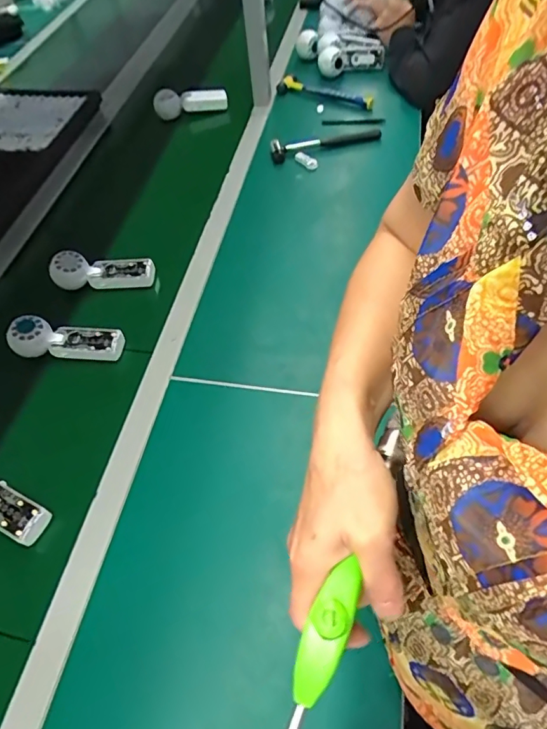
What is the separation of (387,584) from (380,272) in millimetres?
215

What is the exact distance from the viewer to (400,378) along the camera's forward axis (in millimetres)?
263

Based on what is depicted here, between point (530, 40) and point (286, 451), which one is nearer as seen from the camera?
point (530, 40)

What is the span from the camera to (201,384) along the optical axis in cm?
71.7

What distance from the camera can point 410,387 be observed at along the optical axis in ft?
0.84

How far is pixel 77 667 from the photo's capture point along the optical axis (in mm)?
504

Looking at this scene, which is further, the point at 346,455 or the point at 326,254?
the point at 326,254

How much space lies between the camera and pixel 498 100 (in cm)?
21.2

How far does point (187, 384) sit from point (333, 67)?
0.98 metres

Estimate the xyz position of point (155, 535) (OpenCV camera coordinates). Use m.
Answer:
(-0.142, 0.206, 0.579)

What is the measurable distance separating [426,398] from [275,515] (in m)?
0.40

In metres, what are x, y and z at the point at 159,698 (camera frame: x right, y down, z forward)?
(-0.117, 0.342, 0.494)

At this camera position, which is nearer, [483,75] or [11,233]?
[483,75]

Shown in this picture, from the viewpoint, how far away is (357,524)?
262 mm

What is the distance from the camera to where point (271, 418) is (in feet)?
2.22

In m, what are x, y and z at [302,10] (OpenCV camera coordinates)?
(0.094, -1.141, 1.563)

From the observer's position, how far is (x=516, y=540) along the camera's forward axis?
0.18m

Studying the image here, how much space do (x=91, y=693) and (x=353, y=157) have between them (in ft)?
3.31

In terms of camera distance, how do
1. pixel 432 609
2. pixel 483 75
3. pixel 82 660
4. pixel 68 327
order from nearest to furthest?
pixel 483 75 → pixel 432 609 → pixel 82 660 → pixel 68 327

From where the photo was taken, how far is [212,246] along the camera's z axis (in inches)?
35.30

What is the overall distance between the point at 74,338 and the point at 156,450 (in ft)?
0.80

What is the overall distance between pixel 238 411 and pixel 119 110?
3.434 feet

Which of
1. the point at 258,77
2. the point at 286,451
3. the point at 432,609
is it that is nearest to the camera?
the point at 432,609
